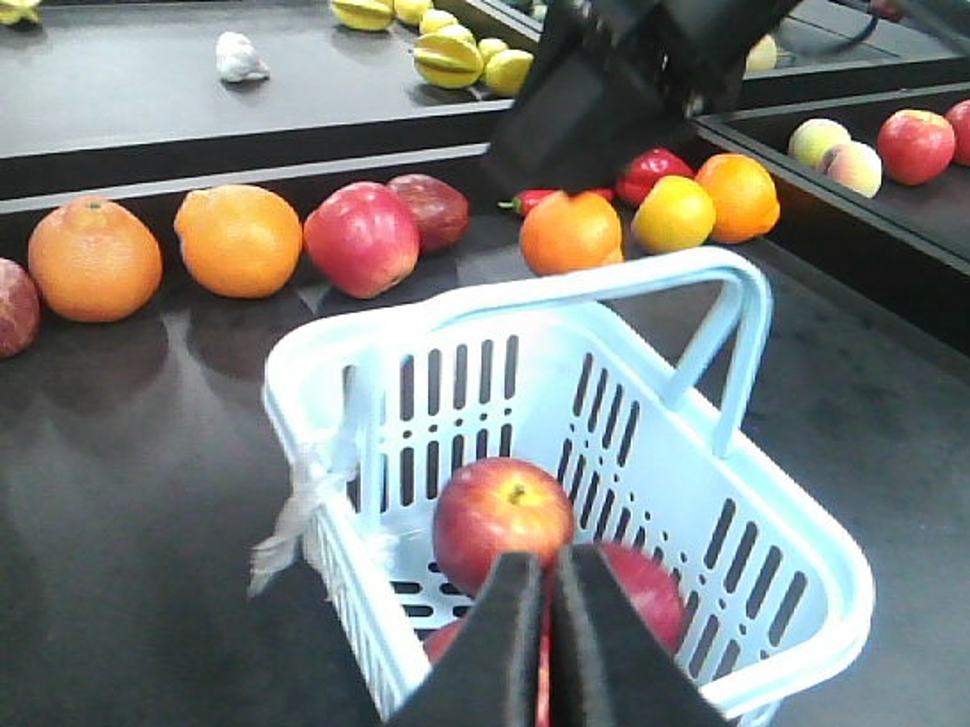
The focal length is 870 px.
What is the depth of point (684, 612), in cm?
45.0
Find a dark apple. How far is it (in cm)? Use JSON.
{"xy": [917, 137], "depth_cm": 110.6}
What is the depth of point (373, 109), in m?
1.12
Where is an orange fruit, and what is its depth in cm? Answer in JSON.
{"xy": [93, 253], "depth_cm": 64.0}
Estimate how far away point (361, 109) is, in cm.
111.1
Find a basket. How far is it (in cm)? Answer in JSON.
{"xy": [626, 427], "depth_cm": 47.8}
